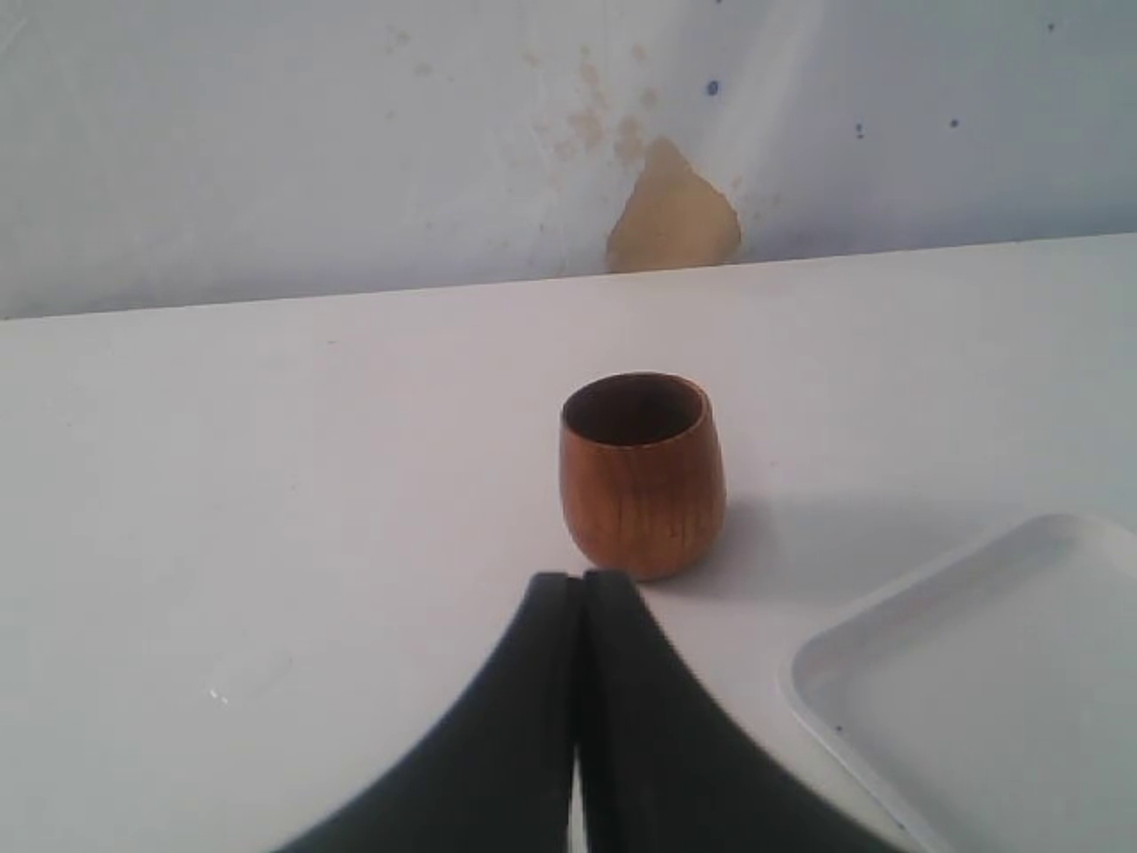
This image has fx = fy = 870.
(1) What is the depth value of the white tray near <972, 692>?
Options: 25 in | 13 in | 51 in
Solution: 13 in
(2) Guess how far the wooden cup near <642, 457> is from the lens.
Options: 8 in | 25 in | 14 in
Solution: 14 in
(3) What is the direct line distance between the white tray near <972, 692> and the wooden cup near <642, 457>?
Options: 9 in | 6 in | 22 in | 14 in
Solution: 6 in
